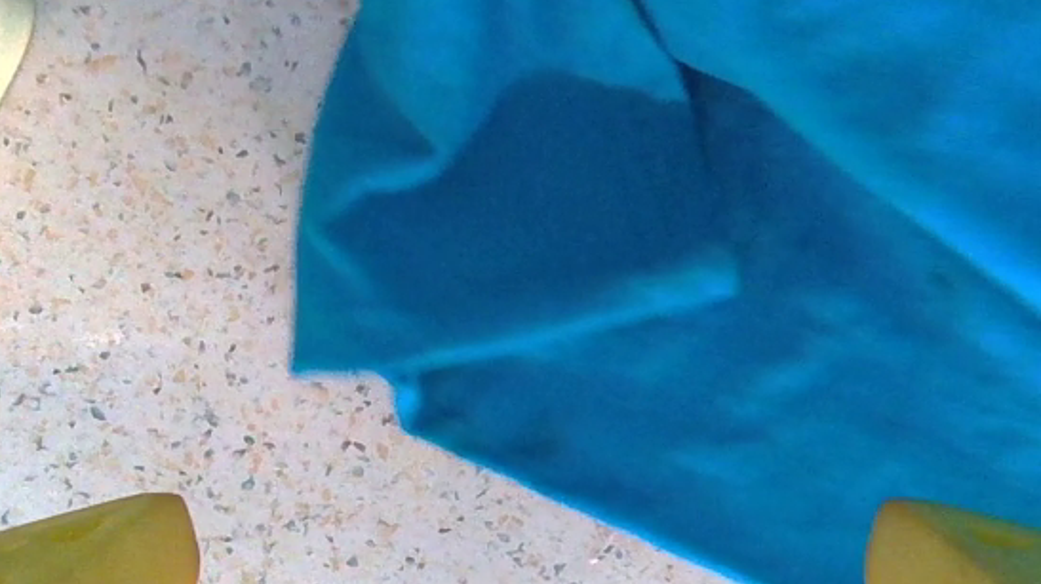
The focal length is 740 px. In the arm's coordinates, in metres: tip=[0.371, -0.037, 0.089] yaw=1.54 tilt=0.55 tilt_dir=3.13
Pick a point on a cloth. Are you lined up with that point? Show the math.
Cloth: at (712, 219)
Where the gripper would land: (533, 446)
Offset right in the image ≈ 0.040 m
Offset up in the image ≈ 0.050 m
Image right, in the arm's axes = (cos(yaw), sin(yaw)) = (cos(1.54), sin(1.54)) = (0.031, 1.000)
Image up, in the arm's axes = (-sin(yaw), cos(yaw)) = (-1.000, 0.031)
Move = offset right × image right + offset up × image up = 0.040 × (0.031, 1.000) + 0.050 × (-1.000, 0.031) = (-0.049, 0.042) m
Goal = tip + move = (0.371, -0.037) + (-0.049, 0.042) = (0.322, 0.005) m
Length of the move = √((-0.049)² + 0.042²) = 0.065 m
Lined up (within 0.02 m)? 0.065 ≥ 0.02, so no
